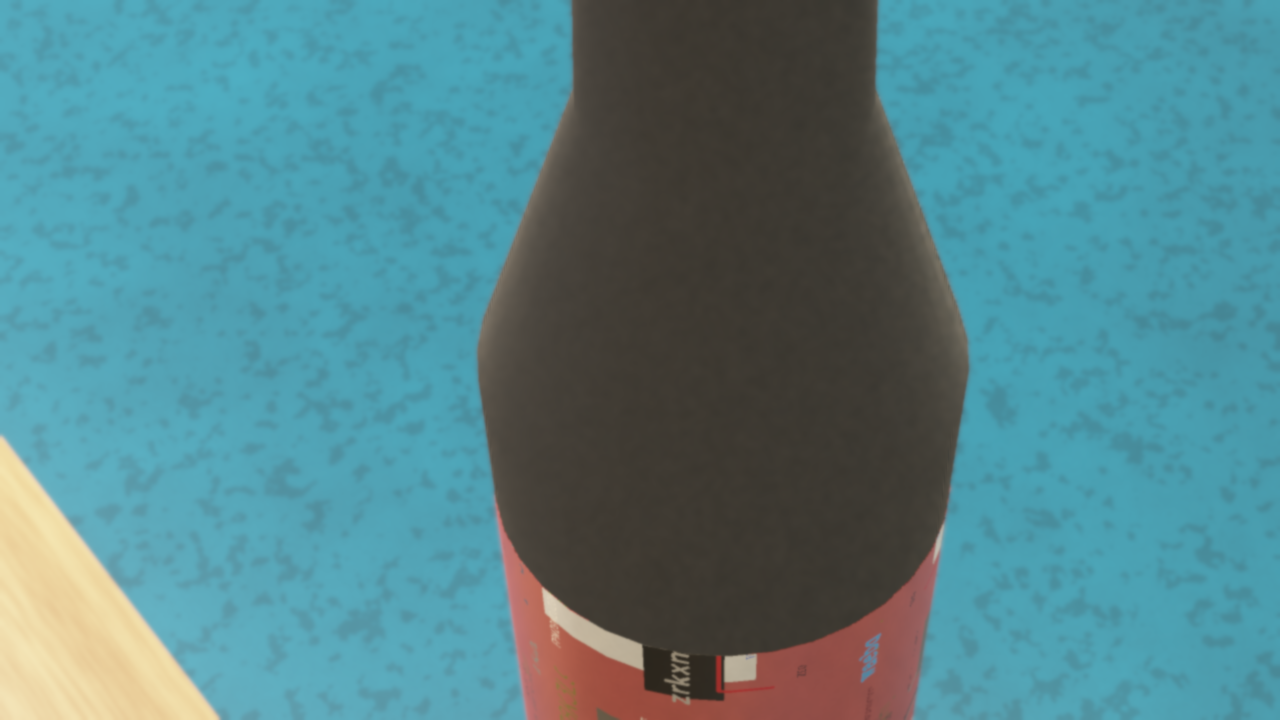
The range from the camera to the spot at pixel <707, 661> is 8 inches.
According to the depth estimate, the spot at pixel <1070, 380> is 15 inches from the camera.
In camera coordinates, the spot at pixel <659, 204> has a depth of 7 inches.
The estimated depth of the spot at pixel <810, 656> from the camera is 9 inches.
